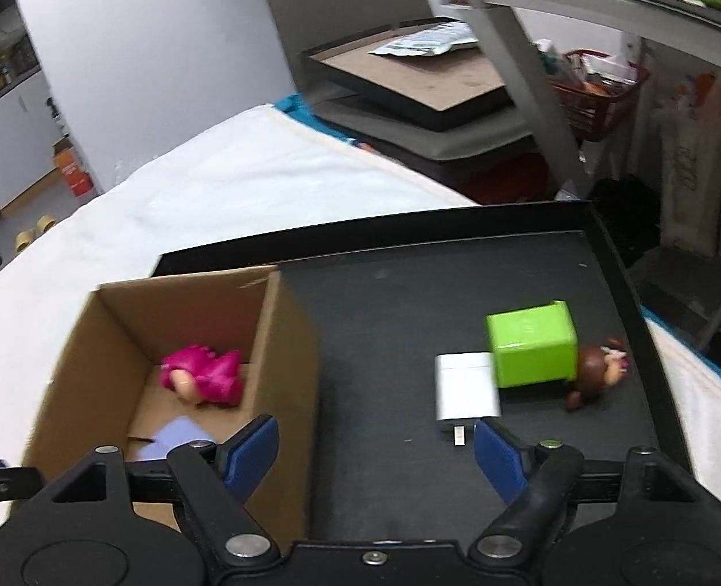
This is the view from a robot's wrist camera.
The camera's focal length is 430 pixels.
Which has more distance from the camera: the shallow black tray @ 478,252 or the white flat charger @ 466,392? Reply in plain English.
Of the white flat charger @ 466,392 and the shallow black tray @ 478,252, the more distant from the viewpoint is the shallow black tray.

Which has more distance from the camera: the lime-green plastic cube @ 532,343 or the spot at 691,112? Reply in plain English.
Of the spot at 691,112 and the lime-green plastic cube @ 532,343, the more distant from the viewpoint is the spot at 691,112.

Which has more distance from the camera: the spot at 466,434 or the spot at 396,577? Reply in plain English.
Of the spot at 396,577 and the spot at 466,434, the more distant from the viewpoint is the spot at 466,434.

